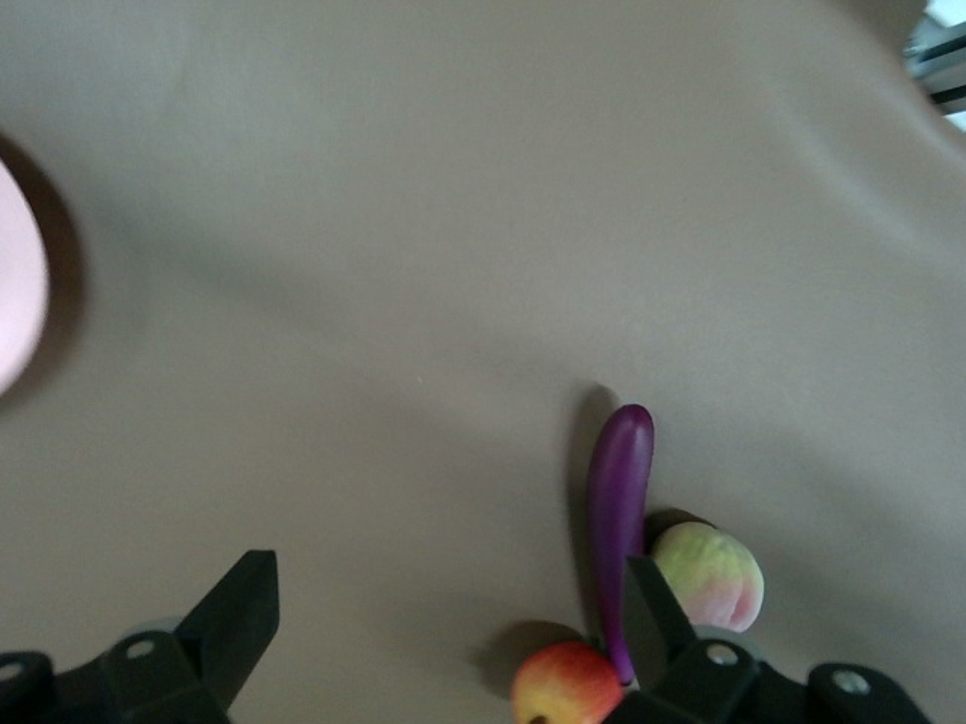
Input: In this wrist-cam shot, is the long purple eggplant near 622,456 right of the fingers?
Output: Yes
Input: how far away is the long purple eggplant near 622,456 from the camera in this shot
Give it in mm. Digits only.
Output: 373
